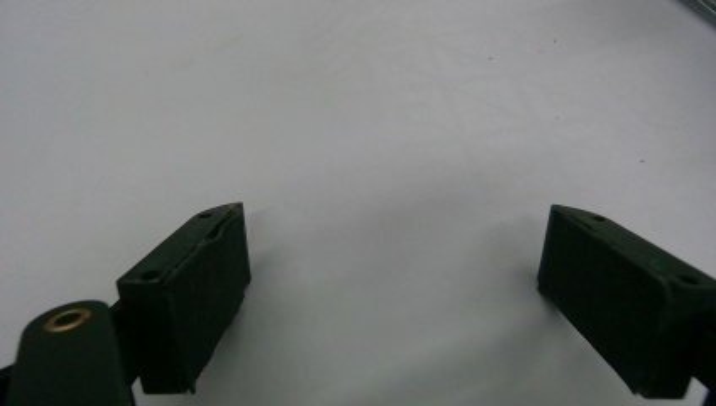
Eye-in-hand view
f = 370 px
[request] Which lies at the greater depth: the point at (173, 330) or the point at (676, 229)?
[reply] The point at (676, 229)
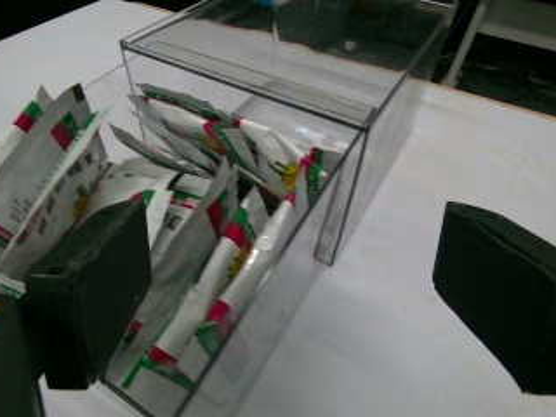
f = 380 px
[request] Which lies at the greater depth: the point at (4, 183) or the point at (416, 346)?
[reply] The point at (416, 346)
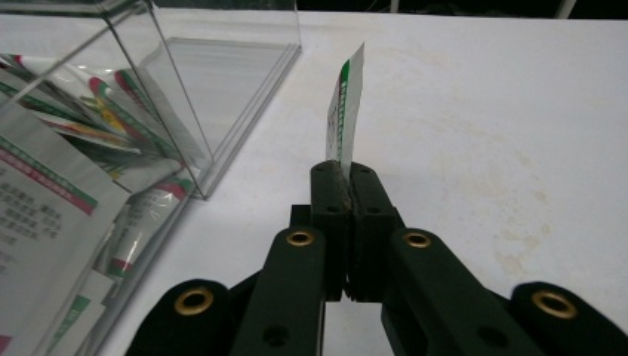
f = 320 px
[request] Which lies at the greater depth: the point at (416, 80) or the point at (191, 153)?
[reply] The point at (416, 80)
